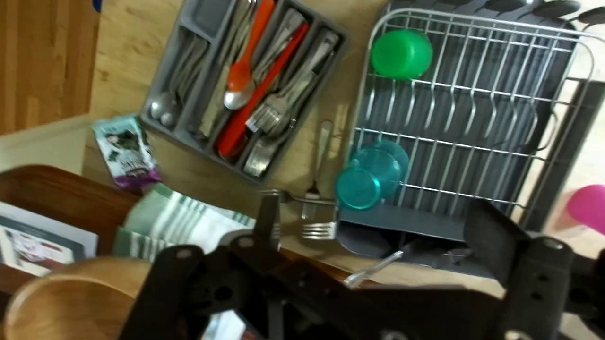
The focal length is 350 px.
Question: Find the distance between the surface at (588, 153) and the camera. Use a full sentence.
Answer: The z-distance from the camera to the surface at (588, 153) is 59.2 centimetres.

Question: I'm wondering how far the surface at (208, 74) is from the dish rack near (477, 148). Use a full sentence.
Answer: Between the dish rack near (477, 148) and the surface at (208, 74), the distance is 46.5 centimetres.

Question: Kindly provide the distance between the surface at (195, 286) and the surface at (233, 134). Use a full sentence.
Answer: The surface at (195, 286) and the surface at (233, 134) sit about 52.2 centimetres from each other.

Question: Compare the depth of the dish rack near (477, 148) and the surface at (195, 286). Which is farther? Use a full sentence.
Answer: Comparing the dish rack near (477, 148) with the surface at (195, 286), the object at greater depth is the dish rack near (477, 148).

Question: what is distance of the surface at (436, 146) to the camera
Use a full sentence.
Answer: The camera is separated from the surface at (436, 146) by 57.0 centimetres.

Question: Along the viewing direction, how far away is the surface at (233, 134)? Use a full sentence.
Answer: The surface at (233, 134) lies at roughly 60.6 centimetres from the camera.

